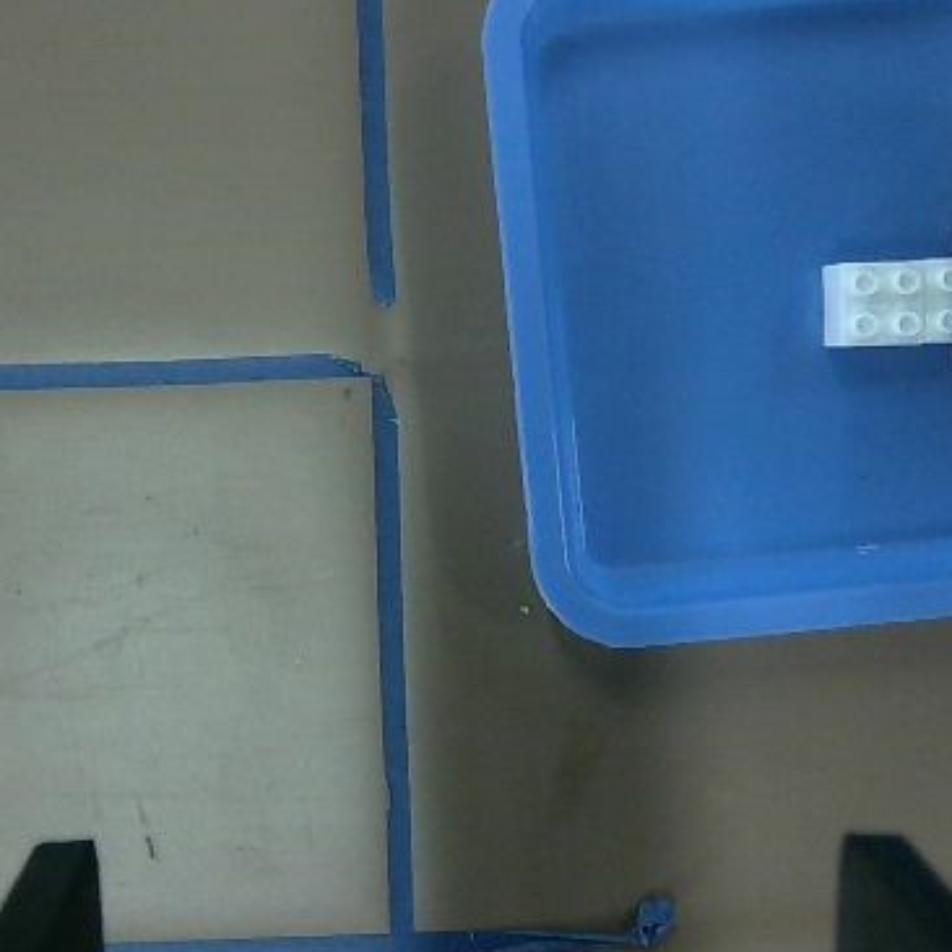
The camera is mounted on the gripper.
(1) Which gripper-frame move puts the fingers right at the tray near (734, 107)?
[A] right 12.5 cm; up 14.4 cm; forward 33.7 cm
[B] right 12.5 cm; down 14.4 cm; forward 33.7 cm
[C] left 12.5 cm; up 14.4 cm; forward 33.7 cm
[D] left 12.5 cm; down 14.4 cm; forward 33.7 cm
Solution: [A]
